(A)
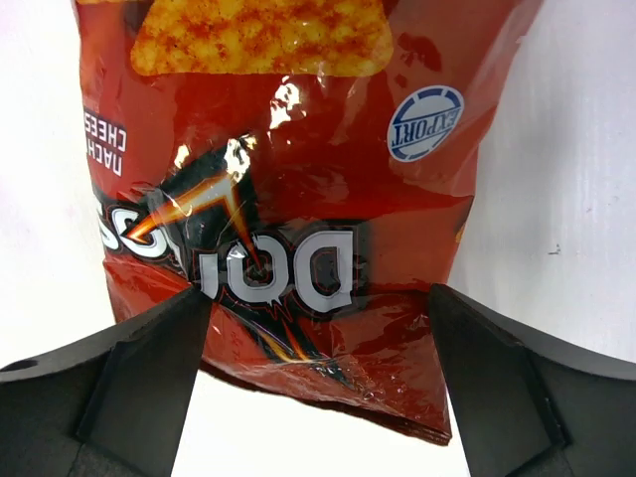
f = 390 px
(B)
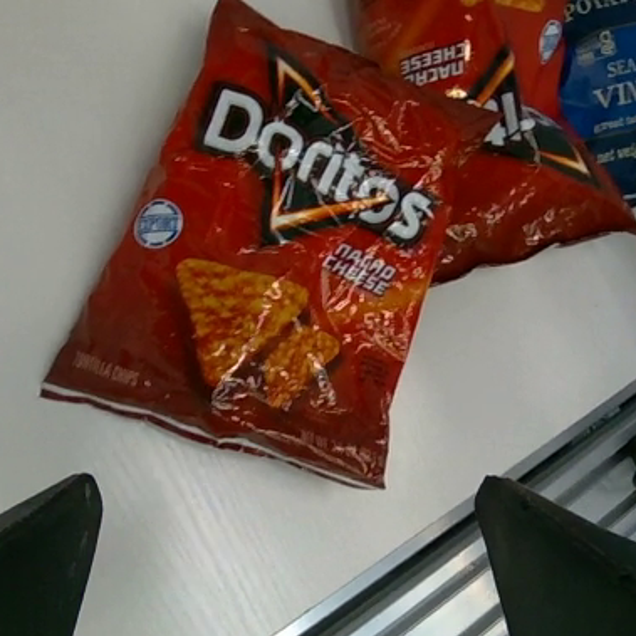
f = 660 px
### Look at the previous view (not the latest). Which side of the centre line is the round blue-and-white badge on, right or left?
Right

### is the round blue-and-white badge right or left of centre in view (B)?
Left

